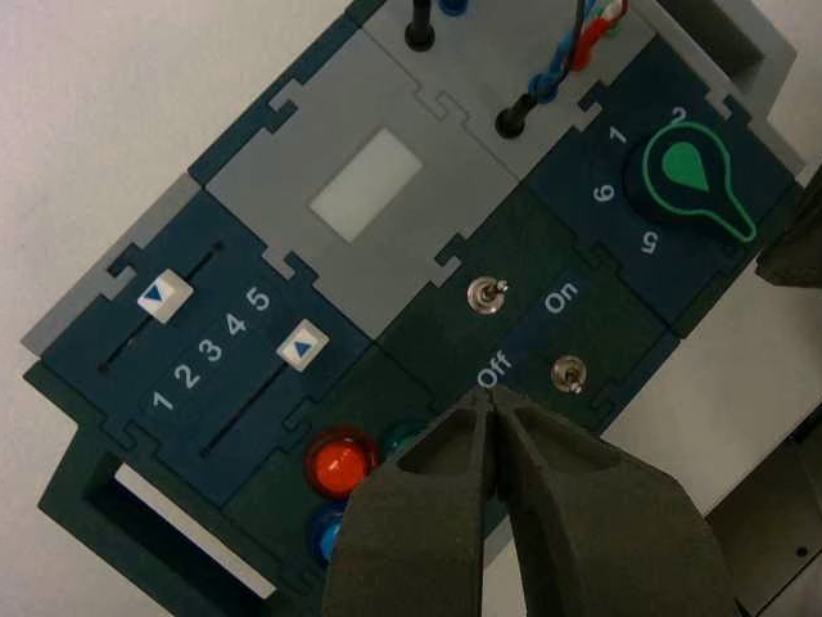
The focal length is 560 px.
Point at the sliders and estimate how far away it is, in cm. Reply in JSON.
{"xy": [166, 296], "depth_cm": 22.2}
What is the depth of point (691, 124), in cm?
24.4
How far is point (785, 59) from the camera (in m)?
0.270
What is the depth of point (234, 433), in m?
0.240
